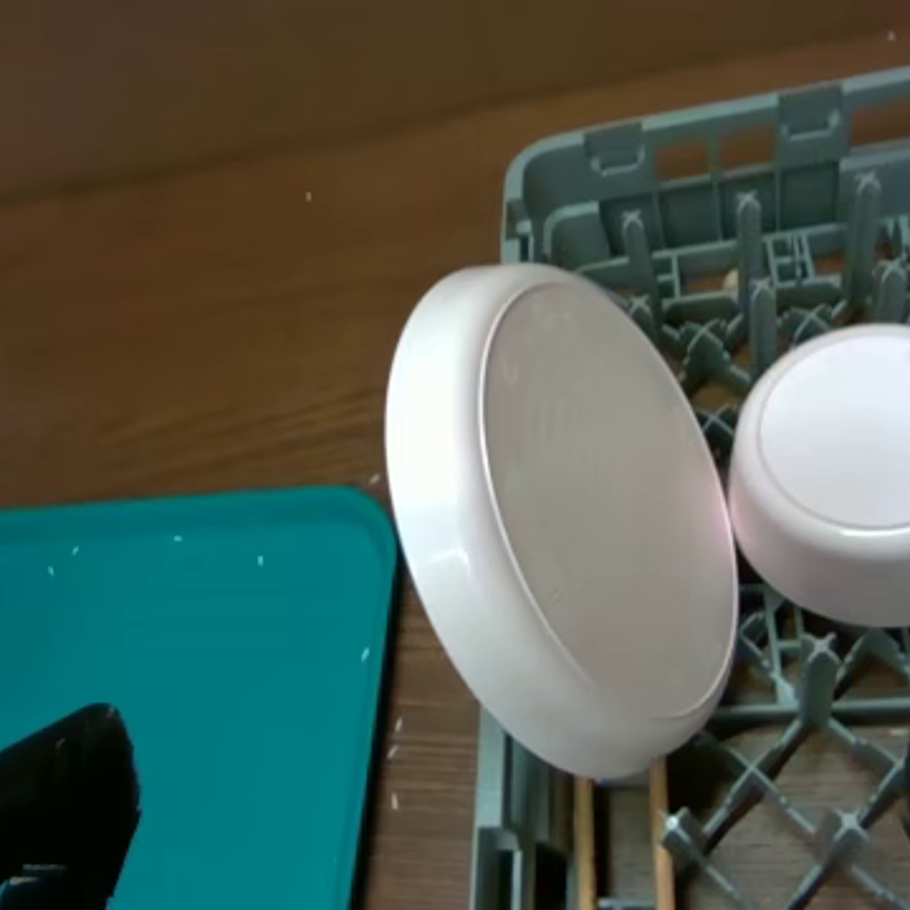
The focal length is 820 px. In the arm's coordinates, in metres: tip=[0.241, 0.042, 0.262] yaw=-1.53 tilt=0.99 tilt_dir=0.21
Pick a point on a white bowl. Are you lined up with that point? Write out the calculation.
White bowl: at (885, 463)
Where the gripper would land, going straight down: (687, 888)
Error right in the picture: about 0.086 m
Error up in the picture: about 0.126 m
Picture right, in the arm's axes = (cos(yaw), sin(yaw)) = (cos(-1.53), sin(-1.53)) = (0.041, -0.999)
Picture up, in the arm's axes = (-sin(yaw), cos(yaw)) = (0.999, 0.041)
Move = error right * picture right + error up * picture up = 0.086 * (0.041, -0.999) + 0.126 * (0.999, 0.041) = (0.129, -0.081) m
Goal = tip + move = (0.241, 0.042) + (0.129, -0.081) = (0.370, -0.039) m
Length of the move = sqrt(0.129^2 + (-0.081)^2) = 0.152 m
Lined up (within 0.02 m)? 0.152 >= 0.02, so no
